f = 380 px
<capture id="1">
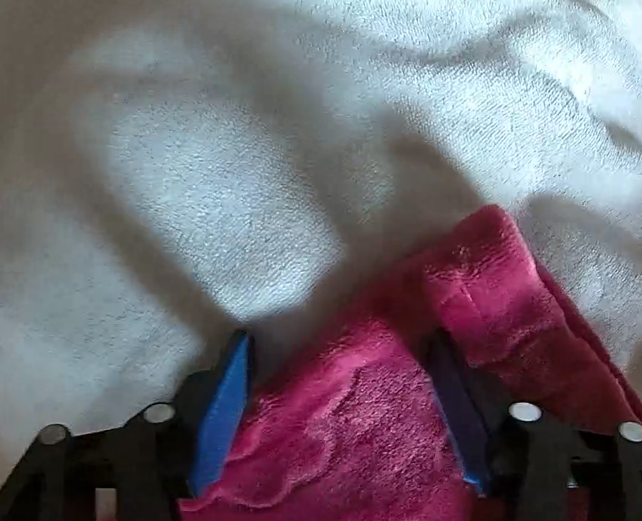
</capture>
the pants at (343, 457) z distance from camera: 101mm
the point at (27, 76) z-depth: 123mm
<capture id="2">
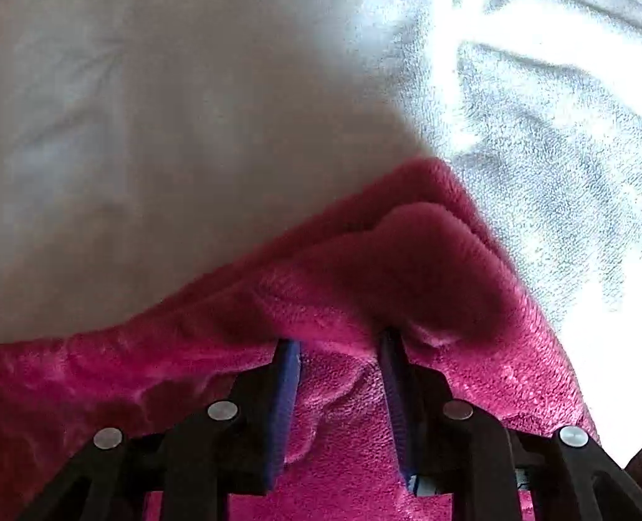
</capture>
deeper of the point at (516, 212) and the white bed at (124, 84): the white bed at (124, 84)
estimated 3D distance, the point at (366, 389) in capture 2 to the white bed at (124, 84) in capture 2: 224mm
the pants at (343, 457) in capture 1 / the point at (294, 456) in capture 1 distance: 14mm
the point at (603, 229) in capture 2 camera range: 148mm
